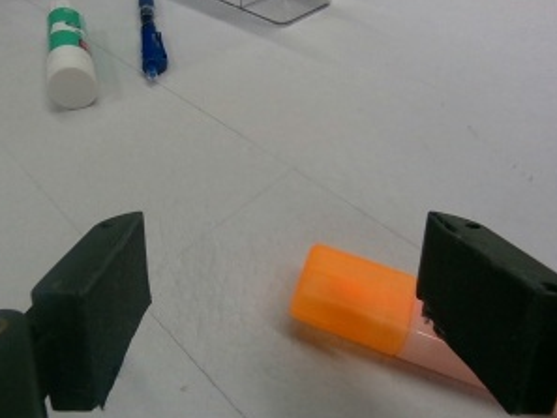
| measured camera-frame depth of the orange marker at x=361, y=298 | 5 inches |
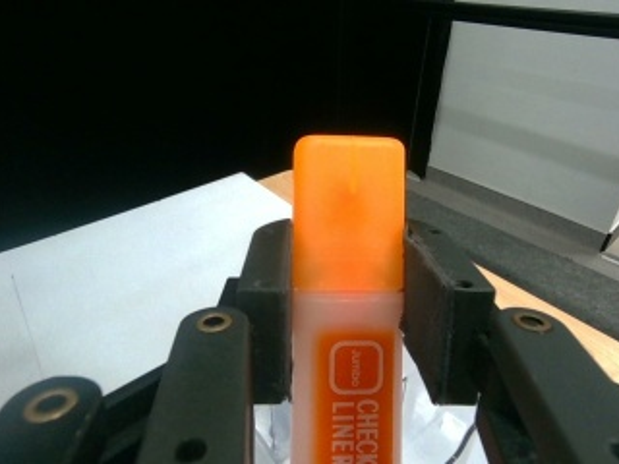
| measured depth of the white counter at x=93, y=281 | 16 inches |
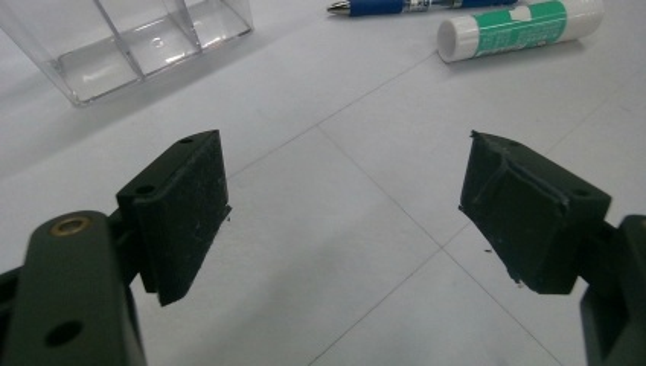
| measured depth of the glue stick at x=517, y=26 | 8 inches |
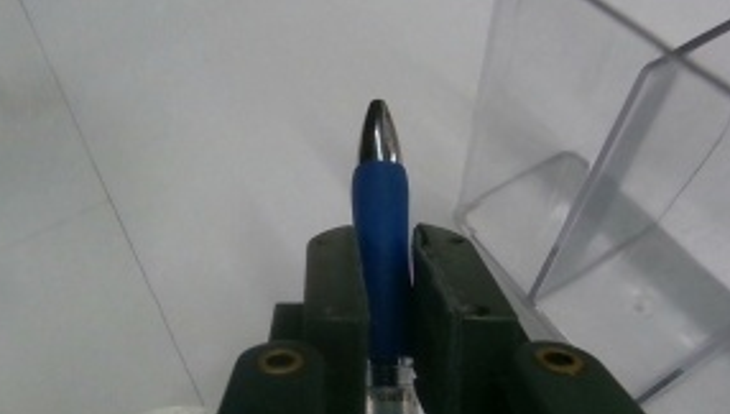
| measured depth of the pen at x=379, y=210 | 4 inches |
